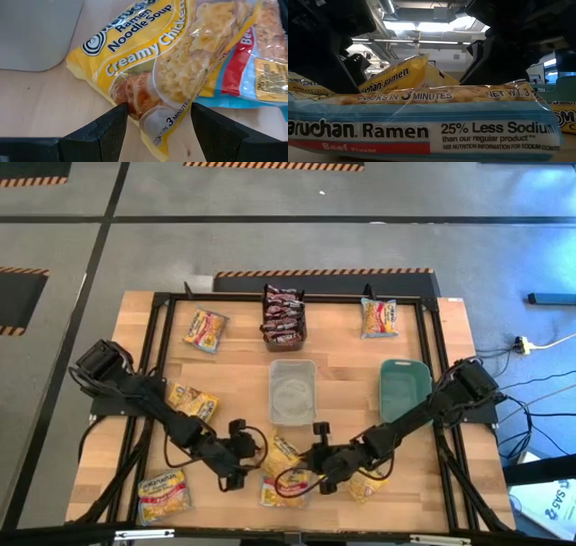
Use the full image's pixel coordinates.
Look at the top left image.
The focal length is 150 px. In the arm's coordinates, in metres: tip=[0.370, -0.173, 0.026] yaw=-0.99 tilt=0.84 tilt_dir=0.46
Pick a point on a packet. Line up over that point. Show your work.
Packet: at (155, 128)
Where the gripper would land: (158, 107)
Error right in the picture ≈ -0.003 m
Error up in the picture ≈ -0.015 m
Picture right, in the arm's axes = (cos(yaw), sin(yaw)) = (cos(-0.99), sin(-0.99)) = (0.549, -0.836)
Picture up, in the arm's axes = (-sin(yaw), cos(yaw)) = (0.836, 0.549)
Move = error right × picture right + error up × picture up = -0.003 × (0.549, -0.836) + (-0.015) × (0.836, 0.549) = (-0.014, -0.006) m
Goal = tip + move = (0.370, -0.173) + (-0.014, -0.006) = (0.356, -0.179) m
Length of the move = √((-0.014)² + (-0.006)²) = 0.015 m
Already lined up (within 0.02 m)? 0.015 < 0.02, so yes
